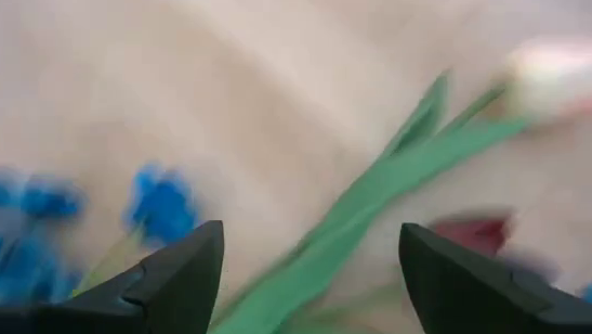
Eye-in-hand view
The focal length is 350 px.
<question>Looking at this photo, what's the depth of the point at column 577, row 277?</question>
<answer>~15.3 cm.</answer>
<question>Looking at this photo, is the point at column 291, row 231 farther from the camera than the point at column 399, row 17? (Y/N)</question>
<answer>N.</answer>
<question>Locate the cream-yellow tulip and estimate the distance from the camera (cm).</question>
<answer>column 561, row 75, 15.3 cm</answer>
